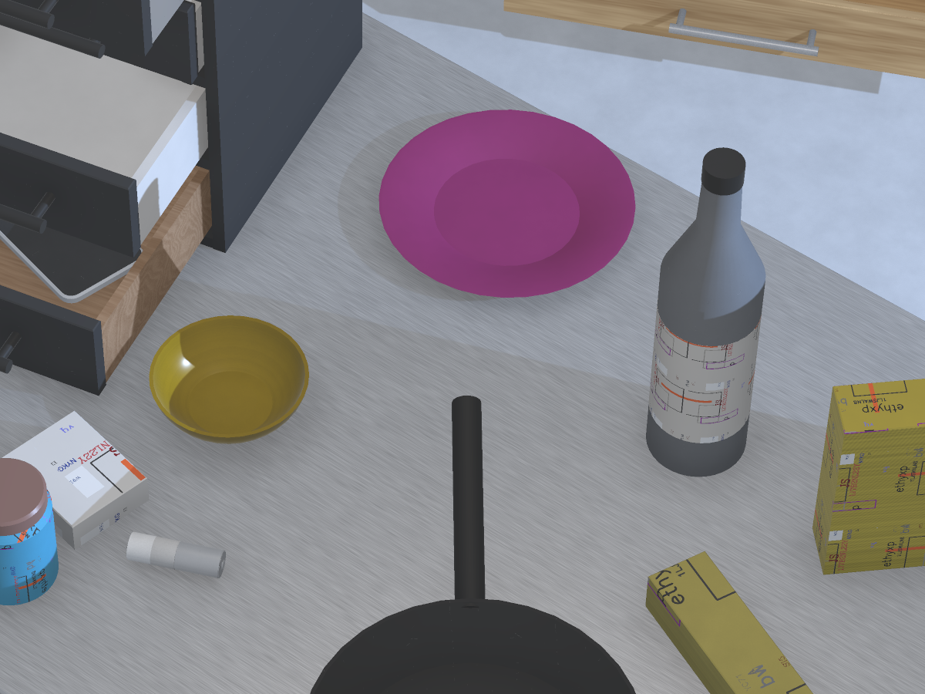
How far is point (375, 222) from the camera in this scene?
295.1 centimetres

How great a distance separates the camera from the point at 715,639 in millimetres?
2644

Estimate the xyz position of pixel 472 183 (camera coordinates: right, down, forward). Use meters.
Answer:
(0.008, -0.131, 2.975)

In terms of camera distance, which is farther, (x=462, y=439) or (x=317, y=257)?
(x=317, y=257)

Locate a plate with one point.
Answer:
(506, 203)

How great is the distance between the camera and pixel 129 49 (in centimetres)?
267.3

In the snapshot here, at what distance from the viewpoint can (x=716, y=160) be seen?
2586mm

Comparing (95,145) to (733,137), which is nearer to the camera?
(95,145)

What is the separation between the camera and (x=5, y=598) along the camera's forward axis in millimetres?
2685

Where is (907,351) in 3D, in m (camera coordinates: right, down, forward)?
(0.344, 0.003, 2.872)

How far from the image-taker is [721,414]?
2735 millimetres

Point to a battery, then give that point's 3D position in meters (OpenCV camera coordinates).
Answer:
(176, 554), at (-0.208, 0.151, 2.707)

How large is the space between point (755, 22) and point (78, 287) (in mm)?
1458

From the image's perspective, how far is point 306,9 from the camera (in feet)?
9.567

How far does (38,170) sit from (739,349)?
0.536 m

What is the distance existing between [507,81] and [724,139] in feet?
0.864

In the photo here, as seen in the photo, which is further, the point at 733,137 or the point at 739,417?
the point at 733,137

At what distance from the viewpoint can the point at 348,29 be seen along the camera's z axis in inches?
119.30

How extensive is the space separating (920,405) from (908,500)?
3.36 inches
